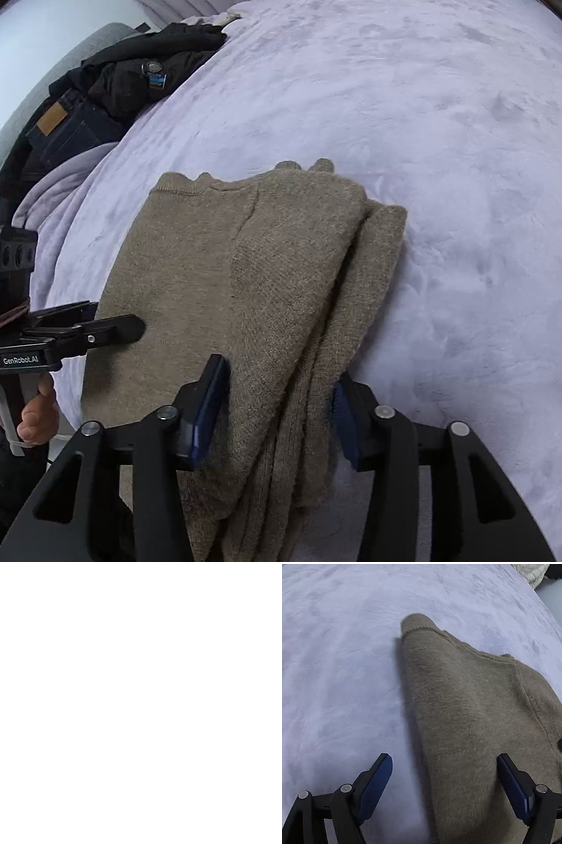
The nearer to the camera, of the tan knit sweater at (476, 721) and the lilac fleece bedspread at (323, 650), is the tan knit sweater.
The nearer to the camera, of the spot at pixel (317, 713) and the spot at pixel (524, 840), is the spot at pixel (524, 840).
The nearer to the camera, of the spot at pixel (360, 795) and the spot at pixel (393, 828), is the spot at pixel (360, 795).
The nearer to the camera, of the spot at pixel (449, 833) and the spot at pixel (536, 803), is the spot at pixel (536, 803).
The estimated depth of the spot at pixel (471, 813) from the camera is 8.9cm.
